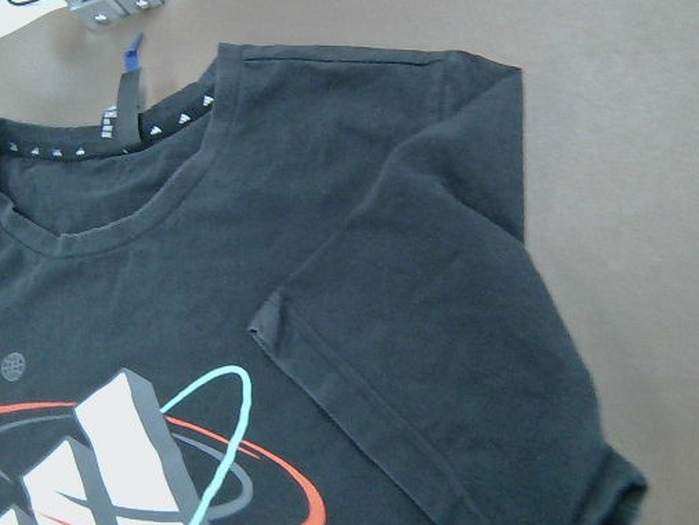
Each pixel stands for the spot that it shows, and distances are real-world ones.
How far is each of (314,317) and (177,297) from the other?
8.7 cm

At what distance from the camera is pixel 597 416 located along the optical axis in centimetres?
26.0

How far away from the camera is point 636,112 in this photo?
1.050 feet

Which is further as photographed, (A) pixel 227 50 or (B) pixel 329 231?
(A) pixel 227 50

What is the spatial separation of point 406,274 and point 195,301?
0.12 meters

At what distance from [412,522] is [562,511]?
71 millimetres

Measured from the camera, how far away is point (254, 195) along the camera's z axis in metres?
0.37

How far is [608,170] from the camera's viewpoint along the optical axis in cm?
31.5

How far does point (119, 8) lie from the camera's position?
1.431ft

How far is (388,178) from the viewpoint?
327 mm

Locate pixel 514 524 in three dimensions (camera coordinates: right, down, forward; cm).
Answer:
(6.5, 10.4, 25.2)

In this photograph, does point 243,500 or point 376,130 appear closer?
point 243,500

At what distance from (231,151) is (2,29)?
43.7cm

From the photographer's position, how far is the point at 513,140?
0.32 meters

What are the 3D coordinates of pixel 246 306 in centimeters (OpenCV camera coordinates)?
(-5.6, 2.4, 34.7)

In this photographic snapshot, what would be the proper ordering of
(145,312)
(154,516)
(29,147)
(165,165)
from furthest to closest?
(29,147), (165,165), (145,312), (154,516)

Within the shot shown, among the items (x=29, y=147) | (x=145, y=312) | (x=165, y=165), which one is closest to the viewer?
(x=145, y=312)

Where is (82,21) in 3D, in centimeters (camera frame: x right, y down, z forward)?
(-19.1, -17.2, 45.7)

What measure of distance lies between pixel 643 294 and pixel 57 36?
42.4cm

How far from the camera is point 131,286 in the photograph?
373mm

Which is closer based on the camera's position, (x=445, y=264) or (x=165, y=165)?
(x=445, y=264)

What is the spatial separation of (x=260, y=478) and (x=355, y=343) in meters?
0.08

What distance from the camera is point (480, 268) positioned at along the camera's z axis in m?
0.29
